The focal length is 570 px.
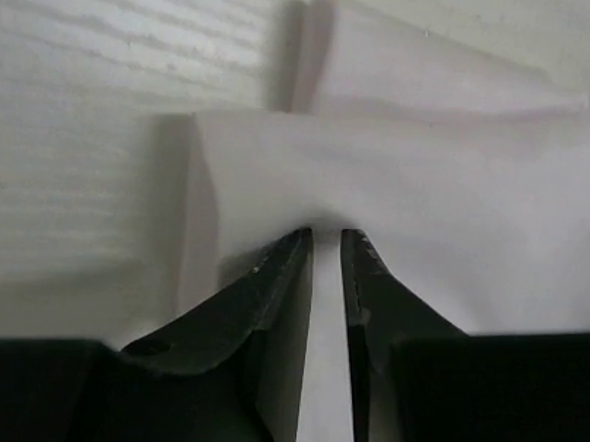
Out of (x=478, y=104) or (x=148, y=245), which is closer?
(x=148, y=245)

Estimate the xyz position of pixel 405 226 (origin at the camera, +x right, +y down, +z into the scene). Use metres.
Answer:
(0.033, 0.002, 0.170)

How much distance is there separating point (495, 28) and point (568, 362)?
195 millimetres

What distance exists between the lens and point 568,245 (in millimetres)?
214

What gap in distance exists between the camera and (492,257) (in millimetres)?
192

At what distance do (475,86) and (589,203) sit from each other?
7.4 cm

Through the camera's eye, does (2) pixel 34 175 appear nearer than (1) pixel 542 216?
Yes

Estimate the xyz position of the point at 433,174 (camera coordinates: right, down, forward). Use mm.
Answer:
(42, -14, 169)

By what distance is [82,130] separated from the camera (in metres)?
0.13

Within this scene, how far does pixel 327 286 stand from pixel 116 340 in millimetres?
58

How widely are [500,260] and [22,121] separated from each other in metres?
0.15

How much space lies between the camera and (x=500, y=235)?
0.624ft

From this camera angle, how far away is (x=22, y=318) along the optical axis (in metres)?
0.13

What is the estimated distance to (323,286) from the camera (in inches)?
6.50

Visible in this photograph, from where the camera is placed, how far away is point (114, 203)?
0.448 feet

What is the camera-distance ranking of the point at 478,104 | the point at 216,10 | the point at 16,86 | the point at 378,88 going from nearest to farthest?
the point at 16,86, the point at 216,10, the point at 378,88, the point at 478,104

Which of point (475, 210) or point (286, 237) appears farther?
point (475, 210)

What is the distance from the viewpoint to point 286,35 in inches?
6.03

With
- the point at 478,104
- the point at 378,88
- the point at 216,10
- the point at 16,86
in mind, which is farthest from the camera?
the point at 478,104

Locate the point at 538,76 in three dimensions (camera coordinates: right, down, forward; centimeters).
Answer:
(9.4, -5.6, 20.9)

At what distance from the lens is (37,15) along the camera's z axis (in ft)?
0.39

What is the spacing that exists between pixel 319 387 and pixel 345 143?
7.7cm

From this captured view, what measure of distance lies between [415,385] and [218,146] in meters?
0.11
